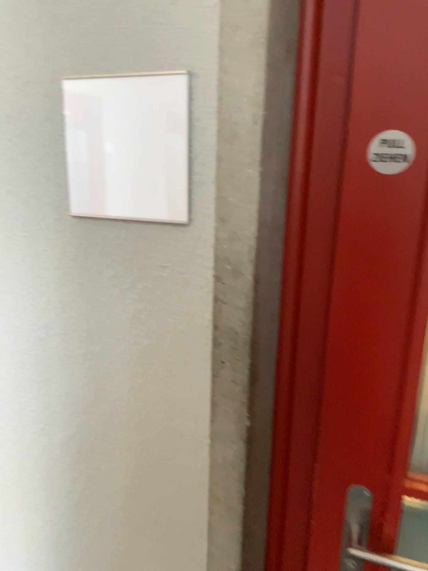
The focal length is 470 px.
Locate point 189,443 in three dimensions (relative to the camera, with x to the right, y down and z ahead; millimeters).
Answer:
(-40, 282, 809)

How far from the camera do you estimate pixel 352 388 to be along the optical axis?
75 cm

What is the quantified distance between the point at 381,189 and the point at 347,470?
0.46m

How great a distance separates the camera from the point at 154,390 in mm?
817

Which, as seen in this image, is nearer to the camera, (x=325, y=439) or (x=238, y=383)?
(x=238, y=383)

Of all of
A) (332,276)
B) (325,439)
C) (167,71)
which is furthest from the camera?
(325,439)

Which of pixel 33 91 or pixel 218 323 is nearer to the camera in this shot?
pixel 218 323

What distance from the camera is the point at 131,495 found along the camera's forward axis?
89cm

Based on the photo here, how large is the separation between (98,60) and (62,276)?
1.17 feet

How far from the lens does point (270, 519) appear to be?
862 mm

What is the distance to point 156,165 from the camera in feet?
2.35

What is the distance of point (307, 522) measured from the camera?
2.81 ft

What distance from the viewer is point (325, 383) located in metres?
0.78

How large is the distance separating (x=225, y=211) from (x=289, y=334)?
0.78 ft

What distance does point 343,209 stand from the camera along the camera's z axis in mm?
688

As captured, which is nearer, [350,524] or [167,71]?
[167,71]

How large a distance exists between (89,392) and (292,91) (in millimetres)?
615

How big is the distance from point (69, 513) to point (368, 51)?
0.98 meters

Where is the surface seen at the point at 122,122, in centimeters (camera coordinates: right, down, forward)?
(-14, -24, 72)

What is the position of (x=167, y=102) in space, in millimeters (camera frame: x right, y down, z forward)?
(-67, -257, 689)

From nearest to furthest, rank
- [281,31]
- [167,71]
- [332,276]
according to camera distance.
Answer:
1. [281,31]
2. [167,71]
3. [332,276]

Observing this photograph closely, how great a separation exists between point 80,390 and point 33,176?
391 mm

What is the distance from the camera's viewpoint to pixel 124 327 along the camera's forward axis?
809 millimetres
